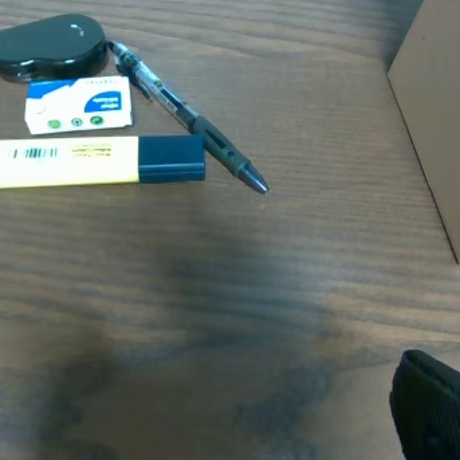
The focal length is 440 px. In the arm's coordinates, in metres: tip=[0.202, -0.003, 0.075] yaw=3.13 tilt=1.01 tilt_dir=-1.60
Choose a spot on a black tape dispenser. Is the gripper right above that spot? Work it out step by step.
Black tape dispenser: pixel (50, 48)
Spot straight below the gripper: (179, 424)
Error right in the image ≈ -0.080 m
Error up in the image ≈ 0.196 m
Image right, in the arm's axes = (cos(yaw), sin(yaw)) = (cos(3.13), sin(3.13)) = (-1.000, 0.012)
Image up, in the arm's axes = (-sin(yaw), cos(yaw)) = (-0.012, -1.000)
Move = error right * image right + error up * image up = -0.080 * (-1.000, 0.012) + 0.196 * (-0.012, -1.000) = (0.078, -0.197) m
Goal = tip + move = (0.202, -0.003) + (0.078, -0.197) = (0.280, -0.200) m
Distance to move = sqrt(0.078^2 + (-0.197)^2) = 0.212 m
Lined up (within 0.02 m)? 0.212 >= 0.02, so no
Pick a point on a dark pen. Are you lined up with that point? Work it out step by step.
Dark pen: pixel (134, 69)
Spot straight below the gripper: (179, 424)
Error right in the image ≈ -0.031 m
Error up in the image ≈ 0.191 m
Image right, in the arm's axes = (cos(yaw), sin(yaw)) = (cos(3.13), sin(3.13)) = (-1.000, 0.012)
Image up, in the arm's axes = (-sin(yaw), cos(yaw)) = (-0.012, -1.000)
Move = error right * image right + error up * image up = -0.031 * (-1.000, 0.012) + 0.191 * (-0.012, -1.000) = (0.029, -0.191) m
Goal = tip + move = (0.202, -0.003) + (0.029, -0.191) = (0.231, -0.194) m
Distance to move = sqrt(0.029^2 + (-0.191)^2) = 0.193 m
Lined up (within 0.02 m)? 0.193 >= 0.02, so no
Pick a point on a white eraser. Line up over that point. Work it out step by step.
White eraser: pixel (71, 105)
Spot straight below the gripper: (179, 424)
Error right in the image ≈ -0.061 m
Error up in the image ≈ 0.152 m
Image right, in the arm's axes = (cos(yaw), sin(yaw)) = (cos(3.13), sin(3.13)) = (-1.000, 0.012)
Image up, in the arm's axes = (-sin(yaw), cos(yaw)) = (-0.012, -1.000)
Move = error right * image right + error up * image up = -0.061 * (-1.000, 0.012) + 0.152 * (-0.012, -1.000) = (0.059, -0.153) m
Goal = tip + move = (0.202, -0.003) + (0.059, -0.153) = (0.261, -0.156) m
Distance to move = sqrt(0.059^2 + (-0.153)^2) = 0.164 m
Already lined up (within 0.02 m)? 0.164 >= 0.02, so no
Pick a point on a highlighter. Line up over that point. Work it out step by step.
Highlighter: pixel (50, 162)
Spot straight below the gripper: (179, 424)
Error right in the image ≈ -0.066 m
Error up in the image ≈ 0.114 m
Image right, in the arm's axes = (cos(yaw), sin(yaw)) = (cos(3.13), sin(3.13)) = (-1.000, 0.012)
Image up, in the arm's axes = (-sin(yaw), cos(yaw)) = (-0.012, -1.000)
Move = error right * image right + error up * image up = -0.066 * (-1.000, 0.012) + 0.114 * (-0.012, -1.000) = (0.065, -0.115) m
Goal = tip + move = (0.202, -0.003) + (0.065, -0.115) = (0.267, -0.118) m
Distance to move = sqrt(0.065^2 + (-0.115)^2) = 0.132 m
Already lined up (within 0.02 m)? 0.132 >= 0.02, so no
